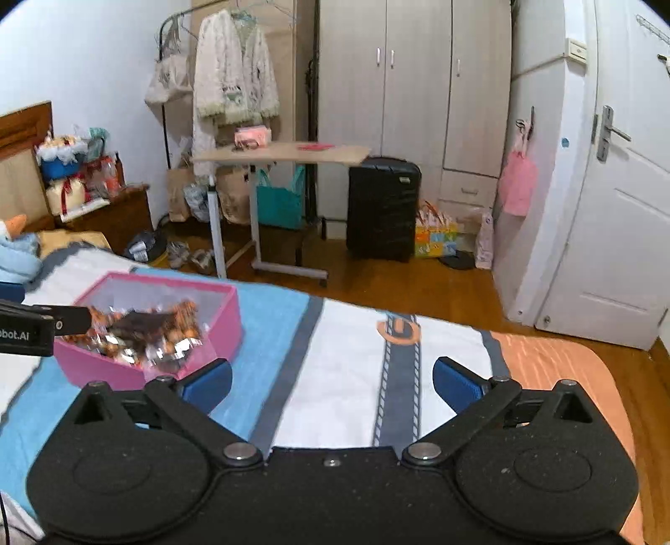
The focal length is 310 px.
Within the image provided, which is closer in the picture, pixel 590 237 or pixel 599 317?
pixel 590 237

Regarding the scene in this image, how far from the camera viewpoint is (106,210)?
1.05 metres

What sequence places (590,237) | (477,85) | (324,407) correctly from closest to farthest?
1. (324,407)
2. (590,237)
3. (477,85)

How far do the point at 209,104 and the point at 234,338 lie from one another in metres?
1.22

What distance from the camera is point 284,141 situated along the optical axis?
5.746 feet

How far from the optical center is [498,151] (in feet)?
4.79

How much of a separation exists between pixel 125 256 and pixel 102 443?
4.476ft

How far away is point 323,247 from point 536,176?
1.23 meters

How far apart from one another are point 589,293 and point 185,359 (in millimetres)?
1494

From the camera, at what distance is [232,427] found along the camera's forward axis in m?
0.37

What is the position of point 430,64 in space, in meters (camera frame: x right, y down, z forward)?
(0.531, -1.204, 1.277)

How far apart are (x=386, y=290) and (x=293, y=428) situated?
3.820ft

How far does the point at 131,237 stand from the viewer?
4.034 ft

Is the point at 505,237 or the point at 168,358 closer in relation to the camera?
the point at 168,358

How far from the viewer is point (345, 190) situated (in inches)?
68.56

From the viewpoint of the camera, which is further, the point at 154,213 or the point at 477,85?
the point at 154,213

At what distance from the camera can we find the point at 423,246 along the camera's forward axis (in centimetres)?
172.1

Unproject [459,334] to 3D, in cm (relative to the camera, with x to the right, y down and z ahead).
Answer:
(23.5, 8.0, 53.4)

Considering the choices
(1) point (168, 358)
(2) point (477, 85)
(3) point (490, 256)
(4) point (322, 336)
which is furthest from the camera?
(3) point (490, 256)

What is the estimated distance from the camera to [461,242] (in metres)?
1.77

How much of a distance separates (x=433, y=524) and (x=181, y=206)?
2.02 m

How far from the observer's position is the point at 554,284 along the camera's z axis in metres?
1.10

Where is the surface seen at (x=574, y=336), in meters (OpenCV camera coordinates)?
(1.175, 0.222, 1.158)
